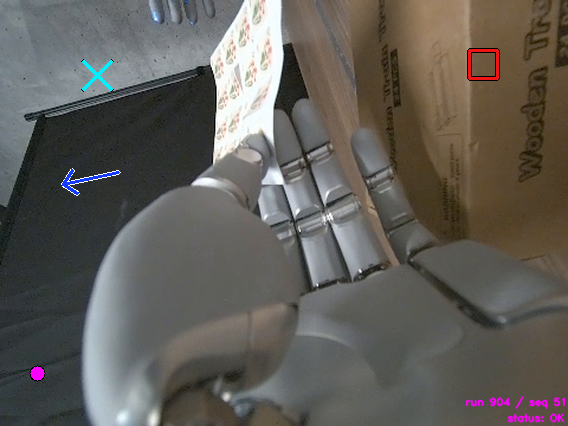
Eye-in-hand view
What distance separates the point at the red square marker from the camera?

About 4.5 in

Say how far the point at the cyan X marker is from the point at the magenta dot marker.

About 34.9 in

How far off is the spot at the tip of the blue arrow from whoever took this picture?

About 29.7 in

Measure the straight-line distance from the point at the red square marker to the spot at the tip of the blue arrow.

About 37.2 in

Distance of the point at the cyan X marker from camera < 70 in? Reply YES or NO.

YES

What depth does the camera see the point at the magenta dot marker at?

About 20.5 in

